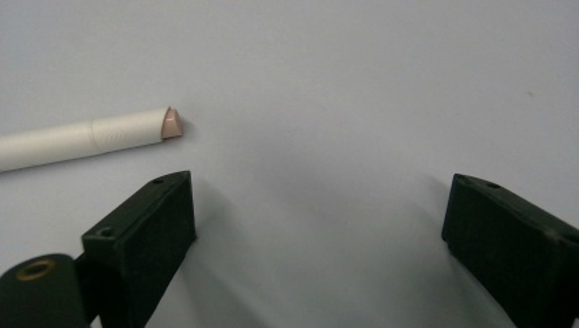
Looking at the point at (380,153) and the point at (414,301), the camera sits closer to the point at (414,301).
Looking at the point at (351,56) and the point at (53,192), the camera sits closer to the point at (53,192).
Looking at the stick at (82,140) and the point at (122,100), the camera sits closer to the stick at (82,140).
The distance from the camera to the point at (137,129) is 4.2 in.
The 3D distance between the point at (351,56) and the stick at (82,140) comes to 4.5 in.
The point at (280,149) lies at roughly 4.5 in from the camera.
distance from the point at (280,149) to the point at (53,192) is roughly 3.3 in
